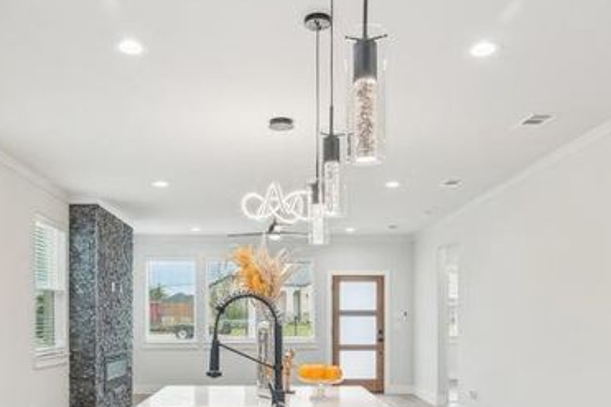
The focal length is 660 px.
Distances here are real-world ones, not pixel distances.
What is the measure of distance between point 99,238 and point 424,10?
16.5 ft

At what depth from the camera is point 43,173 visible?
6.09m

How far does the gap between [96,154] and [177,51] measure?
226cm

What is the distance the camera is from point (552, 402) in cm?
547

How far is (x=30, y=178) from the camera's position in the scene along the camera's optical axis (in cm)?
592

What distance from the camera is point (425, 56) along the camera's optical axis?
3.64 metres

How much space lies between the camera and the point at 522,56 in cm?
367

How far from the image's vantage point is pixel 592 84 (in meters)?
4.12

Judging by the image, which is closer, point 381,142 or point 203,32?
point 381,142

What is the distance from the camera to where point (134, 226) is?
9.60 m

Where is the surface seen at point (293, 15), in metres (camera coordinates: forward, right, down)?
(3.10, -0.06, -0.80)

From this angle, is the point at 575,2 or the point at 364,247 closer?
the point at 575,2

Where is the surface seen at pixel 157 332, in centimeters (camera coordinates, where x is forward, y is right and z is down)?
(998, -232, 202)

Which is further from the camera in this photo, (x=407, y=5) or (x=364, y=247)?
(x=364, y=247)

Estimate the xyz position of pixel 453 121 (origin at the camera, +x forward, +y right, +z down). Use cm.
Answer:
(478, 101, -53)

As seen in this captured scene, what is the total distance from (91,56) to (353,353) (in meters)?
7.73

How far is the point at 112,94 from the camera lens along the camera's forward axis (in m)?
4.09

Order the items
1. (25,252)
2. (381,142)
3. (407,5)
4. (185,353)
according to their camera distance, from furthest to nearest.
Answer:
(185,353) → (25,252) → (407,5) → (381,142)

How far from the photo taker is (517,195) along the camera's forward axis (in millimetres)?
6502

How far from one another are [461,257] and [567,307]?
2797 mm

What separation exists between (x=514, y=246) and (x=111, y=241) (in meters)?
4.43

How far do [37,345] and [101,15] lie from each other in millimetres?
3913

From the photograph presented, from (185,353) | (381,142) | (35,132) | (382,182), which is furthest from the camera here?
(185,353)
